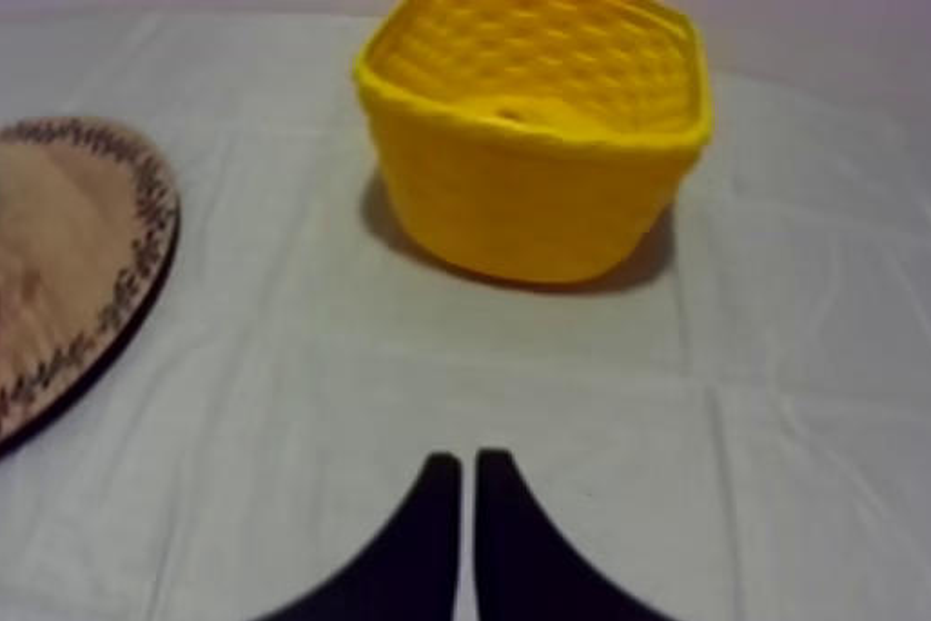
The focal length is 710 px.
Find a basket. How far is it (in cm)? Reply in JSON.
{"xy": [536, 102], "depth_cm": 48.8}
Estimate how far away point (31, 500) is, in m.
0.257
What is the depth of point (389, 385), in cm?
32.2
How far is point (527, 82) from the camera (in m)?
0.481
